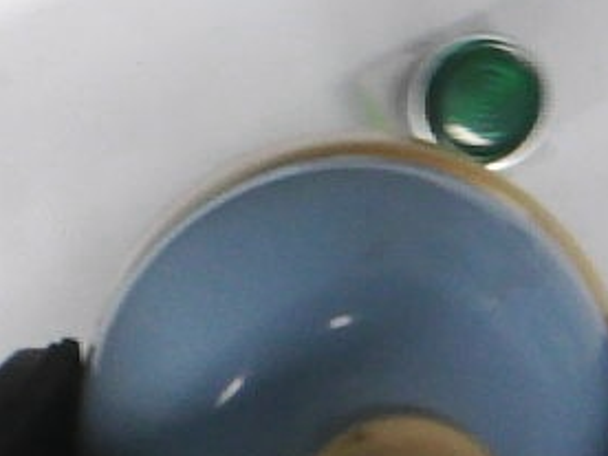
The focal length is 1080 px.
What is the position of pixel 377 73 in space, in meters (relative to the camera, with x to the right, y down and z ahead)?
(0.019, -0.040, 0.279)

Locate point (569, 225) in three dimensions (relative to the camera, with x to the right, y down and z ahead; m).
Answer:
(0.070, -0.001, 0.282)

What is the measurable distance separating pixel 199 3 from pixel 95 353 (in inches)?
7.15

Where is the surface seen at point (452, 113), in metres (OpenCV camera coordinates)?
(0.028, -0.021, 0.200)

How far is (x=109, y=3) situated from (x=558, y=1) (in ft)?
0.385

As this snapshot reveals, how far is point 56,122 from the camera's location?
275 mm

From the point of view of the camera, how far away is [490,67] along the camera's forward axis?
0.199 metres

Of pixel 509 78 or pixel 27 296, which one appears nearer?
pixel 509 78

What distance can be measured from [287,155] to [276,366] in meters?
0.028

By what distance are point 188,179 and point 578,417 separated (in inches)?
7.32

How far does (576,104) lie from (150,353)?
20.4 centimetres

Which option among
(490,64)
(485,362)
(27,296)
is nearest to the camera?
(485,362)

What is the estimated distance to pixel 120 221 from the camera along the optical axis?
0.276 meters

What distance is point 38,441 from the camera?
0.103 m

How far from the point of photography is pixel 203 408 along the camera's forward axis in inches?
3.84

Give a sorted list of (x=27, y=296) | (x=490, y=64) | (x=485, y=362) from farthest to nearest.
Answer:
(x=27, y=296), (x=490, y=64), (x=485, y=362)

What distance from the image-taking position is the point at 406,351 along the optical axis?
96 millimetres

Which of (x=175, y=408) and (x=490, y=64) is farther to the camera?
(x=490, y=64)

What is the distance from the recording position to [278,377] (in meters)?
0.096

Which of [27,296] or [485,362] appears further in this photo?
[27,296]

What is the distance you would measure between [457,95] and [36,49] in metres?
0.124

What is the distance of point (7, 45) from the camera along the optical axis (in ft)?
0.902

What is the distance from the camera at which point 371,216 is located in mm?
102
